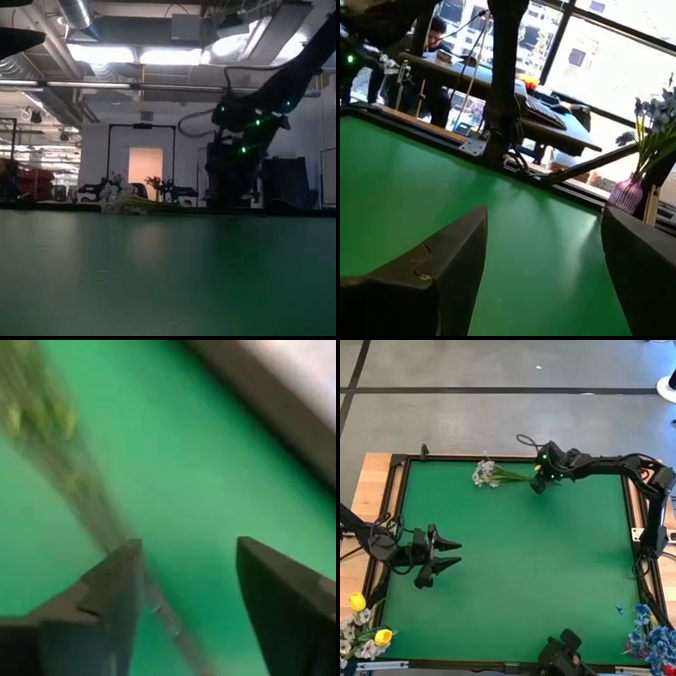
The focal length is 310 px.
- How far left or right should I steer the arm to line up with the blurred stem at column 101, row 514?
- Maybe 3.3 cm left.
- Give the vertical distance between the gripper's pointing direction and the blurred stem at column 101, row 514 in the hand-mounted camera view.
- About 0.5 cm up.
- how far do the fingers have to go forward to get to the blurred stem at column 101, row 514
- 2.4 cm or so.
